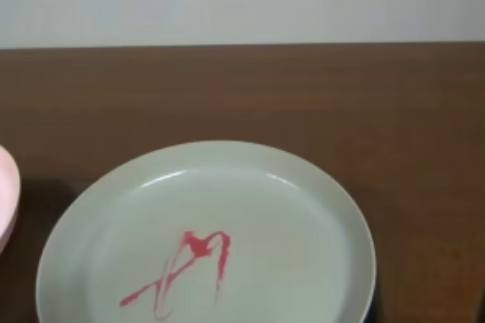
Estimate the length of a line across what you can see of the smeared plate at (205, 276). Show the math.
Physical span ≈ 18.7 cm
Opposite edges: (38, 271), (374, 271)
Span in pixels = 374 - 38 = 336 px
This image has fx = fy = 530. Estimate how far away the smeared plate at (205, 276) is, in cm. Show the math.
Distance from the camera = focal length * physical span / span in pixels = 530 * 18.7 / 336 = 29.5 cm
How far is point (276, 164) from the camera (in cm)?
36.9
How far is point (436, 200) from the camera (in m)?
0.373
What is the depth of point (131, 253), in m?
0.330
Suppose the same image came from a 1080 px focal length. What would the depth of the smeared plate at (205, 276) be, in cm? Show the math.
Distance from the camera = focal length * physical span / span in pixels = 1080 * 18.7 / 336 = 60.1 cm
